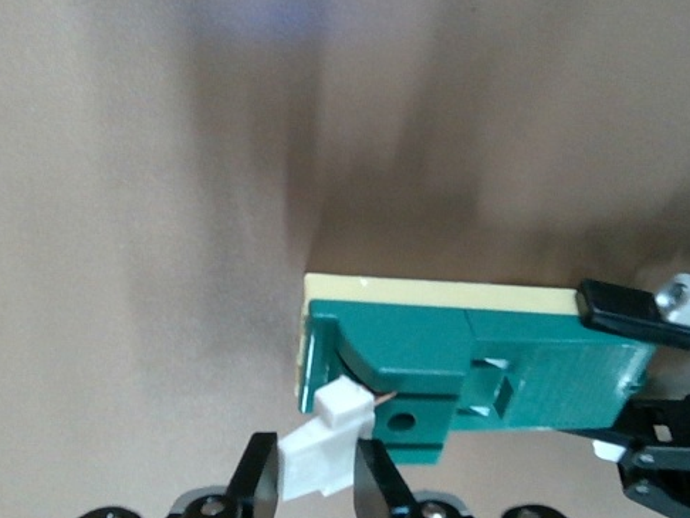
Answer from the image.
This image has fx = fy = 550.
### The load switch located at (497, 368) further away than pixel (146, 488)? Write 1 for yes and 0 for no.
0

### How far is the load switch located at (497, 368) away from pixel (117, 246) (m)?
Approximately 0.129 m.

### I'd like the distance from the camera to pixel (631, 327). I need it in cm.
Approximately 17.9 cm.

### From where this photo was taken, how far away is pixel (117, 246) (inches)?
7.0 in.

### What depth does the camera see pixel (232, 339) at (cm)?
About 19.9 cm.

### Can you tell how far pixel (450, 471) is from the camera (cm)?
24.5 cm or so.

